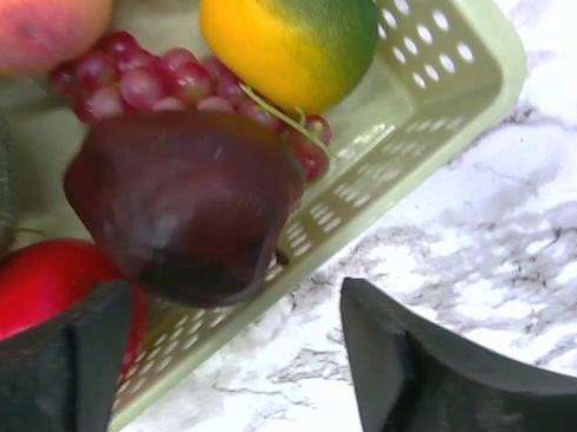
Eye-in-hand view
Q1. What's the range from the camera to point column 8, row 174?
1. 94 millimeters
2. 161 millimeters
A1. 2

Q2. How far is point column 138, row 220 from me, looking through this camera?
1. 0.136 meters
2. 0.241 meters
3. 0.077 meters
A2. 1

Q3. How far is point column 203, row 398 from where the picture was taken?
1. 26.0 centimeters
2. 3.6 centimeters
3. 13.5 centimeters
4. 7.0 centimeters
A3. 1

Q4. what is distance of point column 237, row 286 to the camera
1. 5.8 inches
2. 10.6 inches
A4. 1

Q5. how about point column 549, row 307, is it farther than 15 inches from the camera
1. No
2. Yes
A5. 1

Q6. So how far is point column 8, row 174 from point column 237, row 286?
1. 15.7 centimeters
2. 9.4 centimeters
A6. 2

